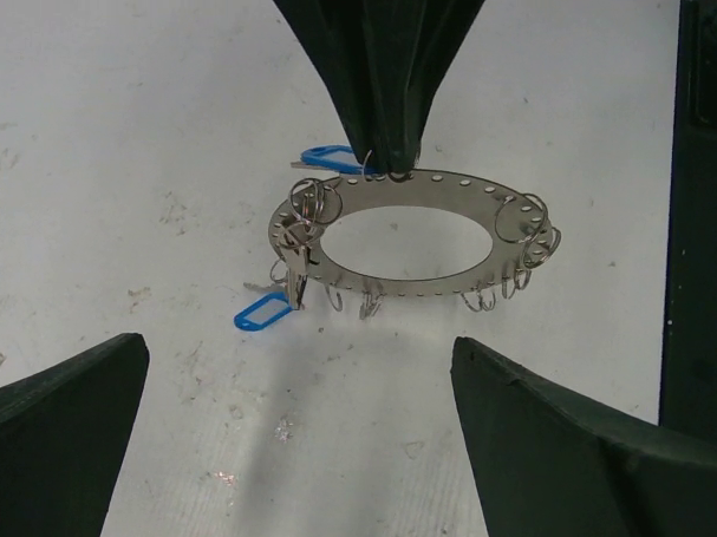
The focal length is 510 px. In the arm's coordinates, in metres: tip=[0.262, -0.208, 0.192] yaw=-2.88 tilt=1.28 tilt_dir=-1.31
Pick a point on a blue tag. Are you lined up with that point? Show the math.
Blue tag: at (271, 308)
Where the gripper would land if lowered straight down: (308, 427)
Offset right in the picture ≈ -0.026 m
Offset up in the picture ≈ 0.078 m
Picture right, in the arm's axes = (cos(yaw), sin(yaw)) = (cos(-2.88), sin(-2.88)) = (-0.966, -0.259)
Picture up, in the arm's axes = (-sin(yaw), cos(yaw)) = (0.259, -0.966)
Move = offset right × picture right + offset up × picture up = -0.026 × (-0.966, -0.259) + 0.078 × (0.259, -0.966) = (0.045, -0.069) m
Target = tip + move = (0.262, -0.208) + (0.045, -0.069) = (0.307, -0.277) m
Distance to move = √(0.045² + (-0.069)²) = 0.082 m
Lined up (within 0.02 m)? 0.082 ≥ 0.02, so no
